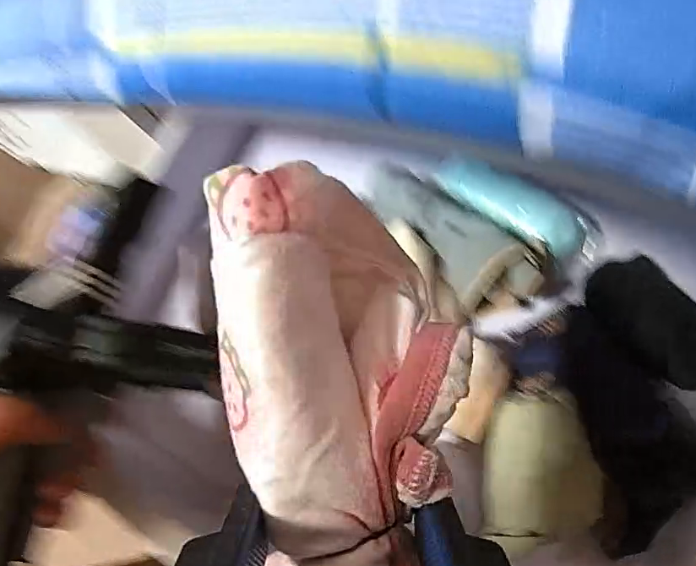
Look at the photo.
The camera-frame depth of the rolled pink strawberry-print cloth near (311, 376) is 113 millimetres.
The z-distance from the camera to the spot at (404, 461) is 113 millimetres.
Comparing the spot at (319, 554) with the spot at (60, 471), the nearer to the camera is the spot at (319, 554).
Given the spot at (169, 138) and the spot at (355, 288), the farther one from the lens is the spot at (169, 138).
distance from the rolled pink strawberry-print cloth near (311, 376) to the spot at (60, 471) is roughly 152 millimetres
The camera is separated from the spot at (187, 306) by 424 millimetres.
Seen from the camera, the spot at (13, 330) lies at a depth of 168 millimetres.
